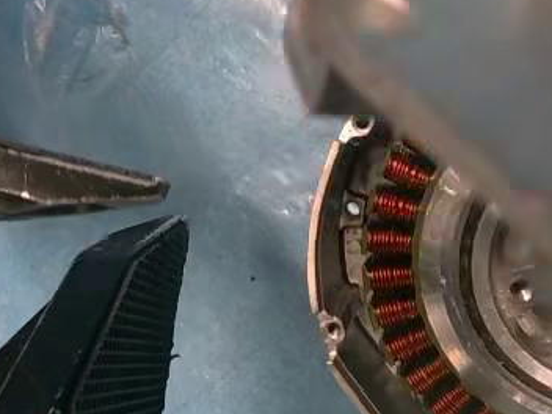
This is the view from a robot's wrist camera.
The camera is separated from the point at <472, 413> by 0.113 m.
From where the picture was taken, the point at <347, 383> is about 0.117 m away.
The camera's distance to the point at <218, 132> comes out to 0.158 m.
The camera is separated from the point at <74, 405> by 0.064 m.
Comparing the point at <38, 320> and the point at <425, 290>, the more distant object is the point at <425, 290>.
